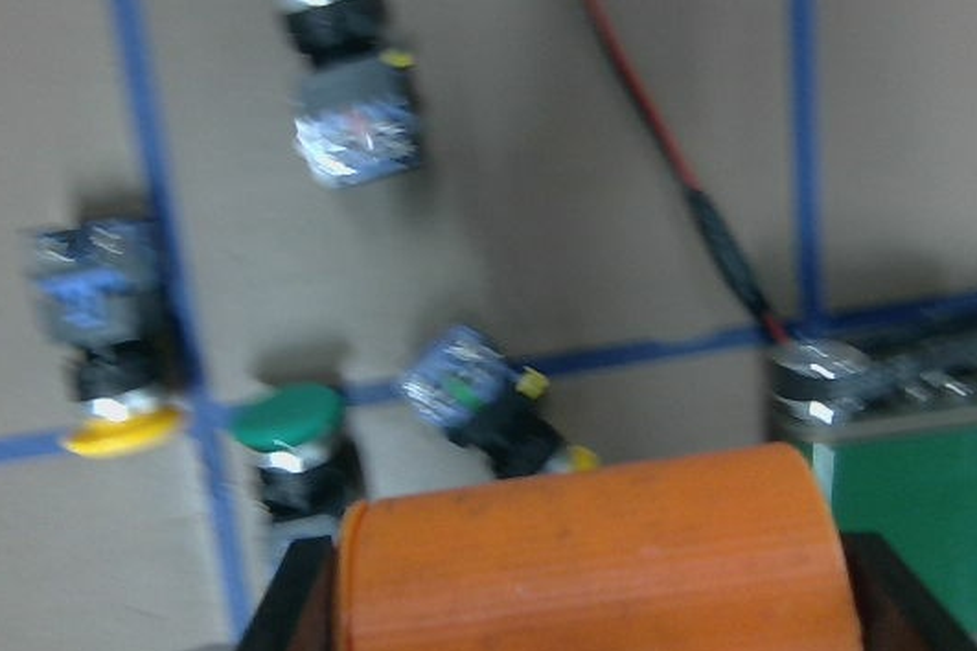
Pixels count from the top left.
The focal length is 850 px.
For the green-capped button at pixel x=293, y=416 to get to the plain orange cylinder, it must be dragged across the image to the right.
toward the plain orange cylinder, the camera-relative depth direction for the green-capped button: closer
